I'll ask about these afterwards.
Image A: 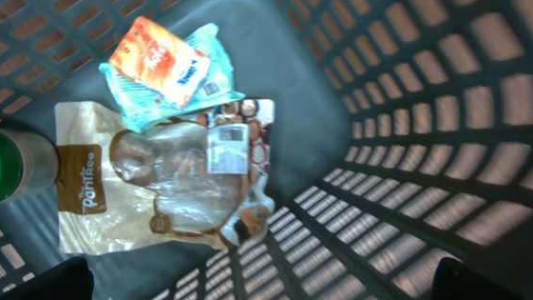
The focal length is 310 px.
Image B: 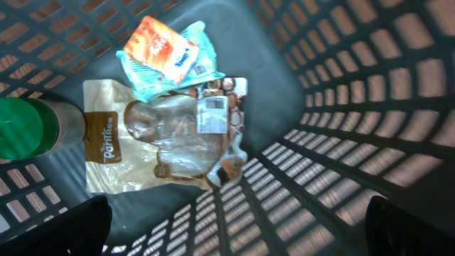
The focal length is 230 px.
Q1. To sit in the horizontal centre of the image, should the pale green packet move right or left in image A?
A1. Right

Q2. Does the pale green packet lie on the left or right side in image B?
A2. Left

